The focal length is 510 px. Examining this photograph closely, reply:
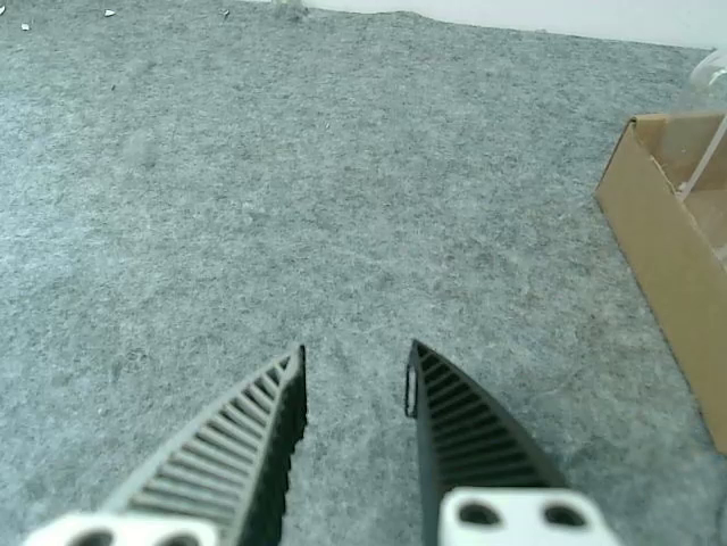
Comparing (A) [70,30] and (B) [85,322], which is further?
(A) [70,30]

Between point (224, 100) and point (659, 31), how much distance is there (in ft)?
1.088

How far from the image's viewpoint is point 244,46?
0.368m

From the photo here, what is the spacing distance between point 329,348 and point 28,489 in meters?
0.128

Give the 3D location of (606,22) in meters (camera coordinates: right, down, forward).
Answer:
(0.188, -0.198, 0.398)

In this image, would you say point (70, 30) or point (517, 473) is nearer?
point (517, 473)

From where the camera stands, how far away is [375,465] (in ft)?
0.640

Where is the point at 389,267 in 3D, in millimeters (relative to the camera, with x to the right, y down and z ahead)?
(13, -5, 248)

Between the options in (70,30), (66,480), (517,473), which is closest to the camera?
(517,473)

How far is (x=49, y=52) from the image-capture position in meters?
0.370

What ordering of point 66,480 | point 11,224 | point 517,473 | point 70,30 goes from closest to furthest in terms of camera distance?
point 517,473 < point 66,480 < point 11,224 < point 70,30

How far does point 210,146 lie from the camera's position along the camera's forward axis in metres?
0.300

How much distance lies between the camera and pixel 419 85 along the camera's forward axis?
333 mm

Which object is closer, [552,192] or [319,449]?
[319,449]

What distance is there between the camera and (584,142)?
304 mm

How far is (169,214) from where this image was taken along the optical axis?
10.62 inches

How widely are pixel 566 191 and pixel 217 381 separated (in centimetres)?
20.4

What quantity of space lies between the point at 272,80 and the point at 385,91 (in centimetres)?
7.7

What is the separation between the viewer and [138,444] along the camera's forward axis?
0.654 ft

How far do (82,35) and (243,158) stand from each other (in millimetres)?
198

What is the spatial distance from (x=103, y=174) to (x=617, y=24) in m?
0.385

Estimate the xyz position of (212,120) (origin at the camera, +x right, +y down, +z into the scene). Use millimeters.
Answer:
(-92, -97, 315)

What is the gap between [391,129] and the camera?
12.17 inches
